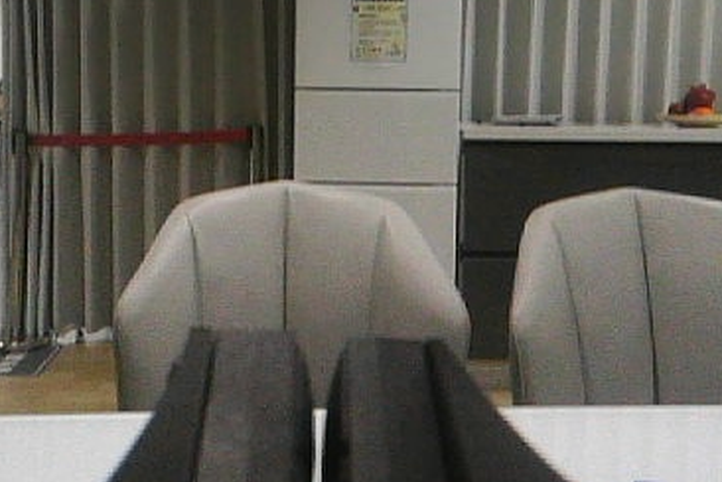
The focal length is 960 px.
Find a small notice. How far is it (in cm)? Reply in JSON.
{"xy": [377, 8], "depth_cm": 317.9}
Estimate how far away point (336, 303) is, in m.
1.37
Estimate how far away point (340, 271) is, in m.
1.38
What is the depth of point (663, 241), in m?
1.40
